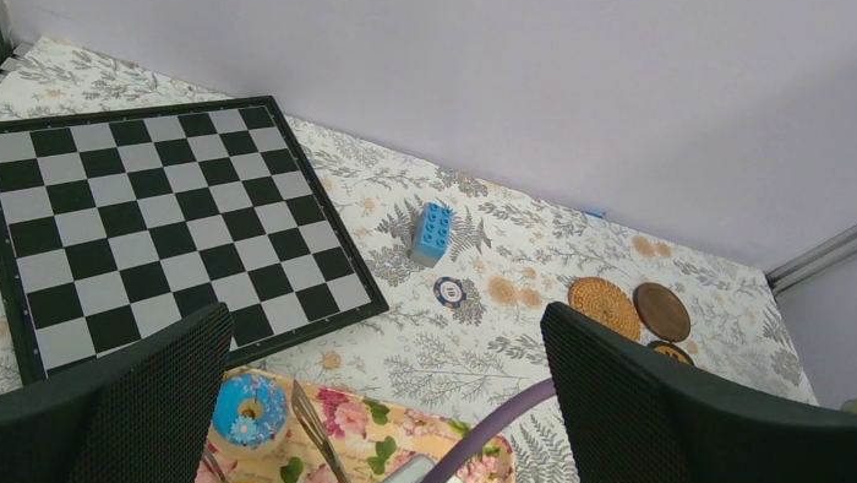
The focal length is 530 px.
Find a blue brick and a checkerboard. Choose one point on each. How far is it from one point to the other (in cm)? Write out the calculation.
Blue brick: pixel (431, 237), depth ≈ 59.9 cm
Checkerboard: pixel (158, 209), depth ≈ 51.6 cm
Gap in the image plane ≈ 27.5 cm
Depth gap = 59.9 - 51.6 = 8.3 cm
Straight-line distance = √(gap in the image plane² + depth gap²) = √(27.5² + 8.3²) = 28.7 cm
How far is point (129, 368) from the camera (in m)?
0.09
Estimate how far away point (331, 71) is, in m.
0.63
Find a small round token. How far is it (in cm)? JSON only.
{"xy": [449, 292], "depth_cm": 61.3}
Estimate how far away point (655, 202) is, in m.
0.77
